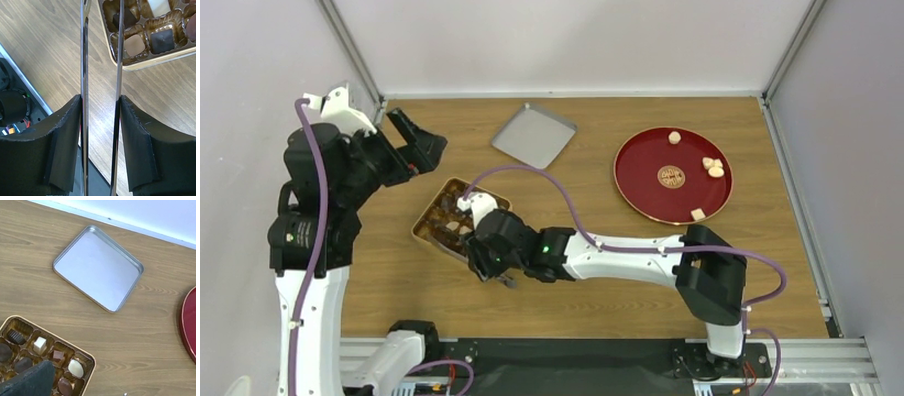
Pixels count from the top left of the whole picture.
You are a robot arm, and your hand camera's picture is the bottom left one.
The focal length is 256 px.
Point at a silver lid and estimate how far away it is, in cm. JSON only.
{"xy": [98, 268], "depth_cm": 63.7}
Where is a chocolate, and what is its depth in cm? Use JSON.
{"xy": [76, 368], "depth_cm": 49.9}
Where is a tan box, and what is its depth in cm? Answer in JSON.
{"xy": [52, 336], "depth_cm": 47.3}
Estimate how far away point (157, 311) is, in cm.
68.2
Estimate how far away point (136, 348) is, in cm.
61.4
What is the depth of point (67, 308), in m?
0.56
